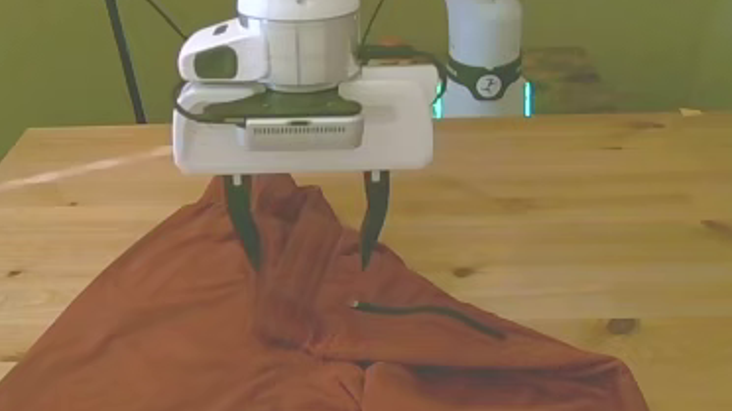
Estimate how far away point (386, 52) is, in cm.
57.4
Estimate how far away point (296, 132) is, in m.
0.584
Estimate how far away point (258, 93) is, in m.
0.565
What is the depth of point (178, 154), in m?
0.585
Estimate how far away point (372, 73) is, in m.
0.572
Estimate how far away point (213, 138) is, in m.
0.582
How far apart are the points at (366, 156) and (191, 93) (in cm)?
13.9
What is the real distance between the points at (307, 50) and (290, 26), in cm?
2.0
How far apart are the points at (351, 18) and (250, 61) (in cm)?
7.7
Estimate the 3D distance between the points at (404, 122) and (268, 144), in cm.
10.5
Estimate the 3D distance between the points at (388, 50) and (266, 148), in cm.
11.9
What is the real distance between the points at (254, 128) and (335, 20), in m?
0.108
